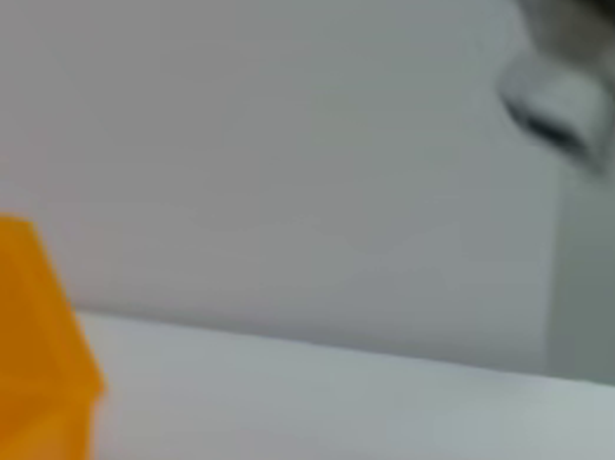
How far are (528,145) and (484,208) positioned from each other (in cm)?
4.5

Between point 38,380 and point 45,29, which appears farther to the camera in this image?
point 45,29

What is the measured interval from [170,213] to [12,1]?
0.530 ft

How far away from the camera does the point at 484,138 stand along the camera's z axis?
2.720 feet

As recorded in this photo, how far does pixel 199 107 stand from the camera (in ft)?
2.804

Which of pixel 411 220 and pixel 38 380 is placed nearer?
pixel 38 380

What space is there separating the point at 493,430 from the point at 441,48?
0.755ft

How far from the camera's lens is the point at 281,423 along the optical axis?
70.6 cm

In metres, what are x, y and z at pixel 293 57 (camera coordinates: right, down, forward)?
(-0.008, -0.101, 0.840)

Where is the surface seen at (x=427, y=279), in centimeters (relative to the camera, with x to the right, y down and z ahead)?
(7.0, 2.9, 84.6)

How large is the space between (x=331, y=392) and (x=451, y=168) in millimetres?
159

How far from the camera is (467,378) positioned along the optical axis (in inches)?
31.49

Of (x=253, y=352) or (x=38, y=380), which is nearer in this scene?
(x=38, y=380)

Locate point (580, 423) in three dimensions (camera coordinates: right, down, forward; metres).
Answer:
(0.138, 0.097, 0.738)

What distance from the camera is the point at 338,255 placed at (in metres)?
0.854

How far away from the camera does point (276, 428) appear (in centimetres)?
69.8

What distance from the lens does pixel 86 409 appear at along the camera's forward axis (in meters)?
0.536

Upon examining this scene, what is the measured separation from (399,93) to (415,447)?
9.18 inches

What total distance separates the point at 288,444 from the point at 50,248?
0.272 m

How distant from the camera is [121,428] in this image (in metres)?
0.683

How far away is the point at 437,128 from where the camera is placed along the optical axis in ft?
2.730
